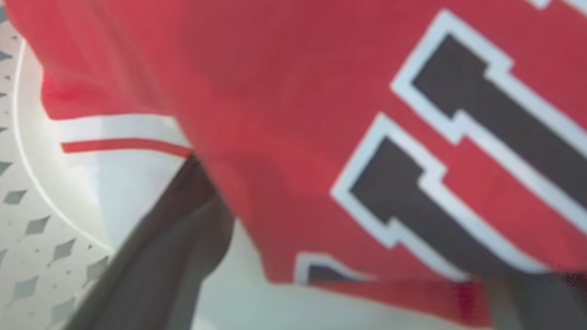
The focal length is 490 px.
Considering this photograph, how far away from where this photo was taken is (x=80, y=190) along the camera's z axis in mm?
173

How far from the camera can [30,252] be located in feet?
0.514

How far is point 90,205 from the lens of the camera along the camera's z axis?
0.569 feet

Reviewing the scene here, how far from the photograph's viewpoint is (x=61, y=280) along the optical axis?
0.156 metres

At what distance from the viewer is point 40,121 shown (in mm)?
171

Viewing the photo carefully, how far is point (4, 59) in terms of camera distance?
0.159 m

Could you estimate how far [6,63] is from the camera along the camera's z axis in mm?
160
